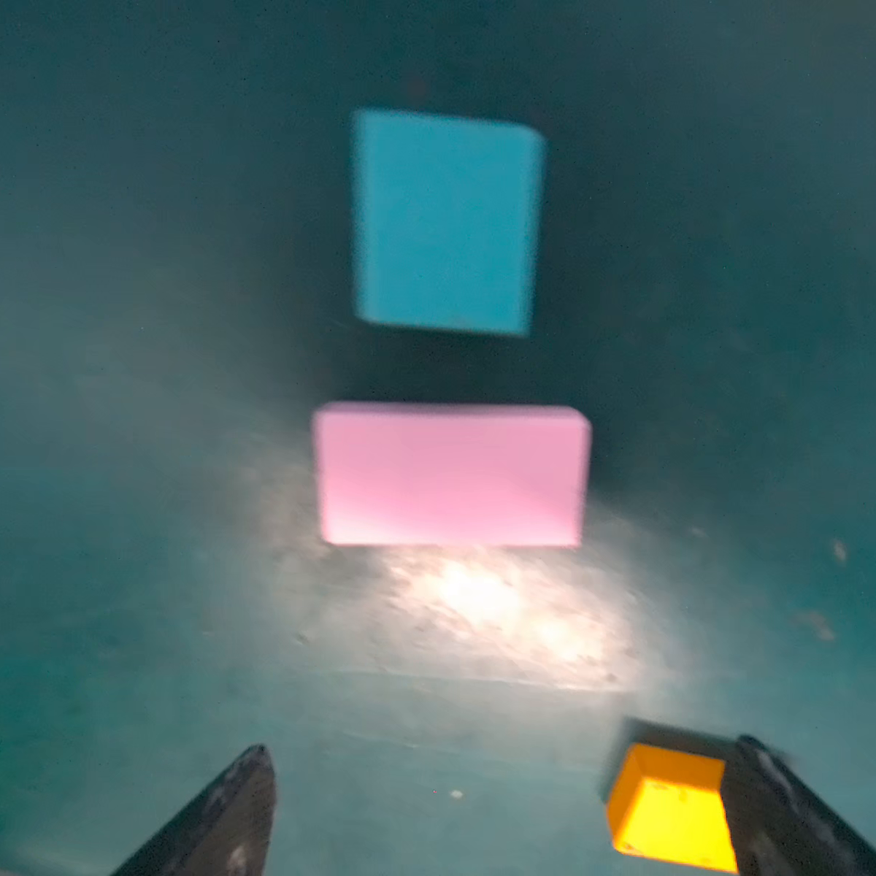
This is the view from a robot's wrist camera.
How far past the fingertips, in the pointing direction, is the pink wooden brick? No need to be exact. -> 4 cm.
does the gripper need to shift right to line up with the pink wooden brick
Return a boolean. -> False
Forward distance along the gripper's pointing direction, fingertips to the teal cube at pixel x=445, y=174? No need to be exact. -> 3 cm.
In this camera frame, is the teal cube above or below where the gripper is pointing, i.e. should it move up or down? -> Up.
